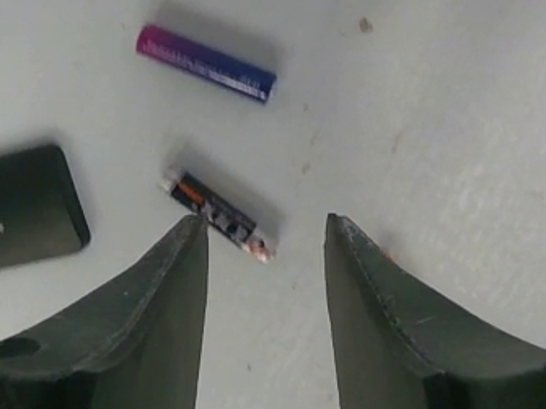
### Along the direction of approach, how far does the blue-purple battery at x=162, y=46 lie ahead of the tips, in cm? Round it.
6 cm.

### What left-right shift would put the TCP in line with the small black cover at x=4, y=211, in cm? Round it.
9 cm left.

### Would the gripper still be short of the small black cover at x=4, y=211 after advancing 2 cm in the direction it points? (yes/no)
Yes.

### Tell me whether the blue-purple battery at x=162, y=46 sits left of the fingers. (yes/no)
Yes.

